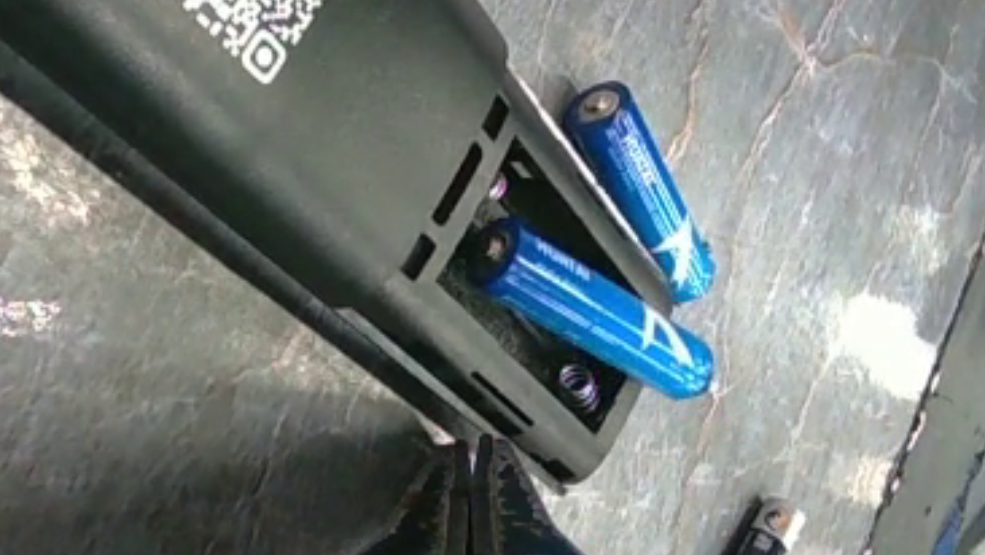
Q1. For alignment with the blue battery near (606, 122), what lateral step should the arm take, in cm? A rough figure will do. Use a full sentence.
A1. The left/right displacement of the blue battery near (606, 122) relative to the tool tip is 2 cm to the right.

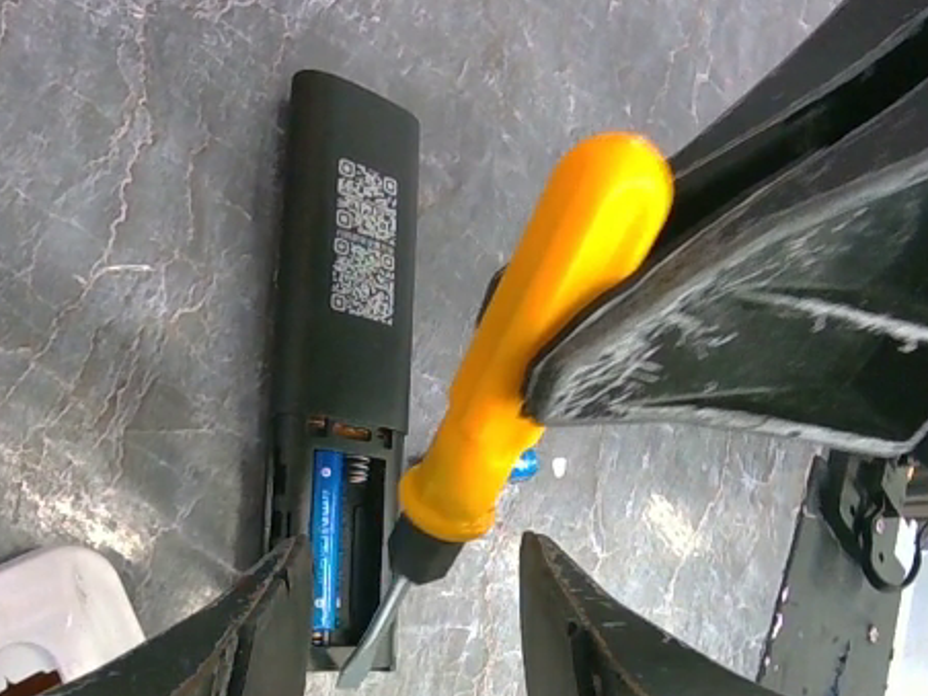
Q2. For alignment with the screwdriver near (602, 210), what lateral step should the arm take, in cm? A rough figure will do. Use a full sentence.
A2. The left/right displacement of the screwdriver near (602, 210) relative to the tool tip is 3 cm to the right.

